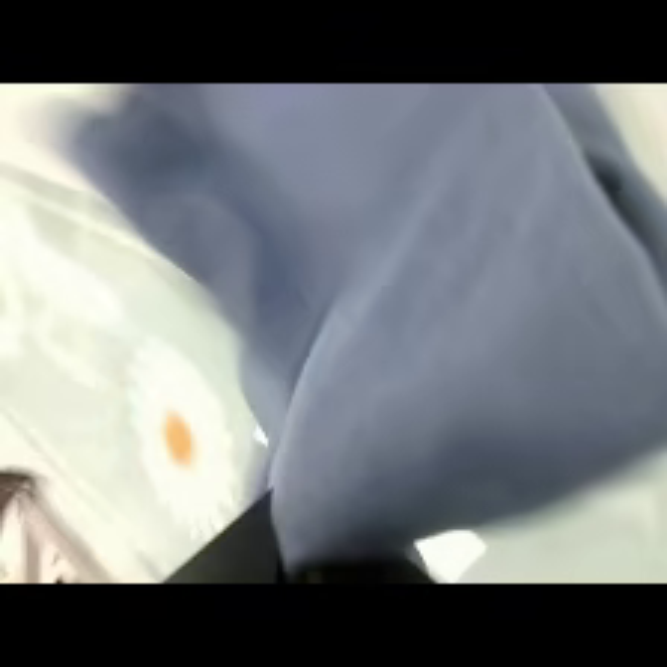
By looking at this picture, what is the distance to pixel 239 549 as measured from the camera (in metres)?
0.15
